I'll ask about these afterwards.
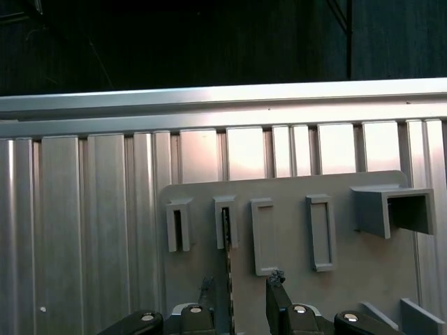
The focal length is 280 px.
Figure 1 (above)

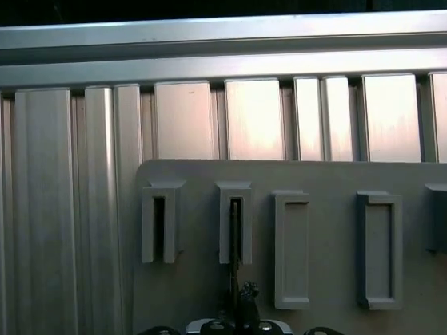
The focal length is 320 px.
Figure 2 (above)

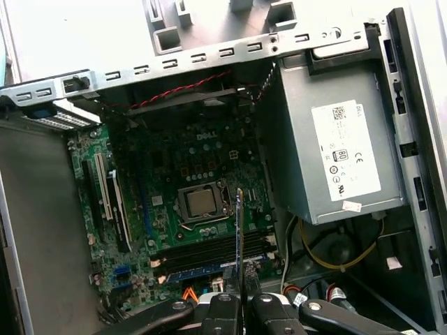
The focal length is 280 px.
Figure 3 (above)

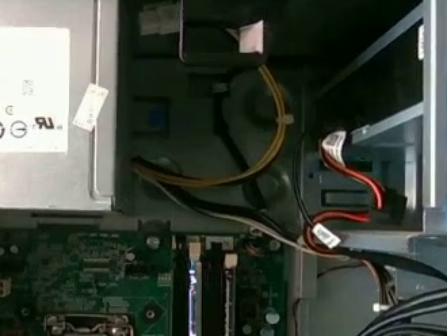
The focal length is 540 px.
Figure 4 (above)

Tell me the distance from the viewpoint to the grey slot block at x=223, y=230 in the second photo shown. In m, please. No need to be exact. It's about 0.15 meters away.
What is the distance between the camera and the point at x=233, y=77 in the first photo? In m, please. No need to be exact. It's about 1.07 meters away.
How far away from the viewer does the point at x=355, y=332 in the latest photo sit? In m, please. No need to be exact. It's roughly 0.34 meters from the lens.
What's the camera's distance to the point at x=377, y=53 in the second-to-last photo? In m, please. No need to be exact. 0.22 meters, roughly.
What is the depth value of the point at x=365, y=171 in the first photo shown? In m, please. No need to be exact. It's 0.24 meters away.
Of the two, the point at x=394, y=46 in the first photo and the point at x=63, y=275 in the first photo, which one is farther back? The point at x=394, y=46 in the first photo, by depth.
